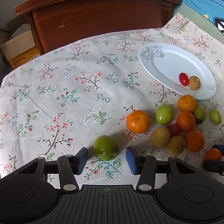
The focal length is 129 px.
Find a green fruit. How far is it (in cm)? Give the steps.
Position in the image: (105, 147)
Edges: (96, 138), (115, 157)
Span in the image = √((115 − 96)² + (157 − 138)²) = 27 px
Actual span ≈ 3.1 cm
Depth = focal length × actual span ÷ span in the image = 129 × 3.1 ÷ 27 = 14.8 cm
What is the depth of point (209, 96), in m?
0.20
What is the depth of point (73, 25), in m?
0.25
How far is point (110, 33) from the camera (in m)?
0.31
